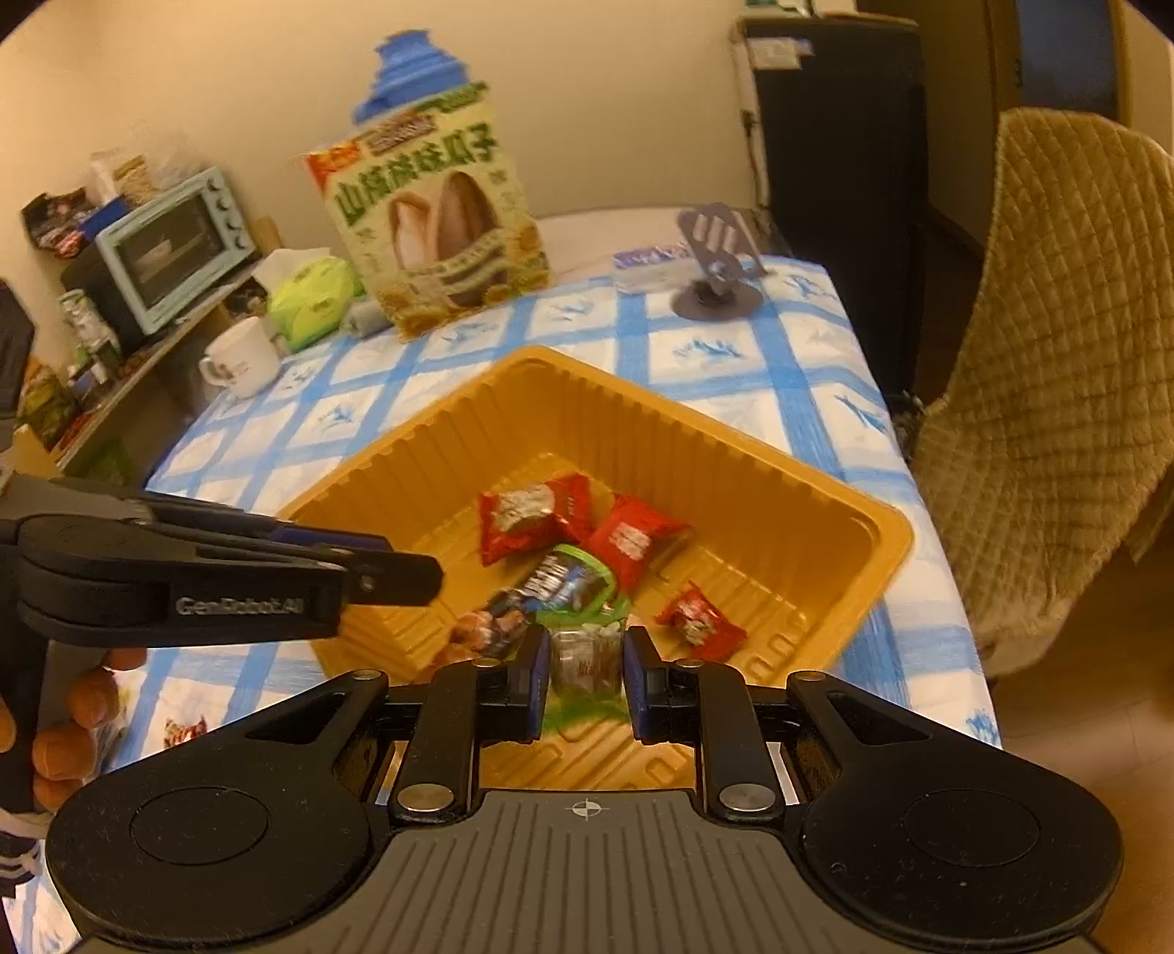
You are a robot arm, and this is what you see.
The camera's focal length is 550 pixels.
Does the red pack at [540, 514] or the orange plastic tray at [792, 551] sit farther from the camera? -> The red pack is more distant.
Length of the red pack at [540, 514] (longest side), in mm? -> 64 millimeters.
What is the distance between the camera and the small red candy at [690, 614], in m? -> Its depth is about 0.241 meters.
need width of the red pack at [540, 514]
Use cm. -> 3.5 centimeters, roughly.
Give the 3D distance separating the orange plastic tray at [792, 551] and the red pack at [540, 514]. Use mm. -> They're about 132 millimeters apart.
